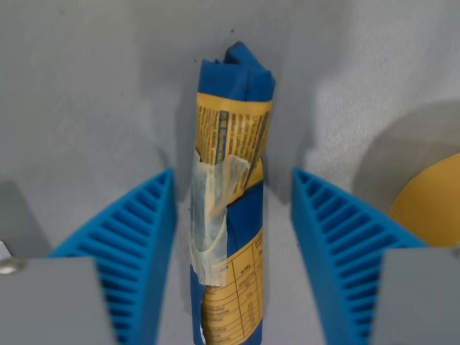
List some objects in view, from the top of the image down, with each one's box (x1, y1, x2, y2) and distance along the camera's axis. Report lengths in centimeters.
- blue yellow folded wrapper: [190, 42, 275, 345]; 15.3 cm
- yellow round object: [389, 154, 460, 247]; 18.7 cm
- white metal object: [0, 241, 12, 260]; 21.3 cm

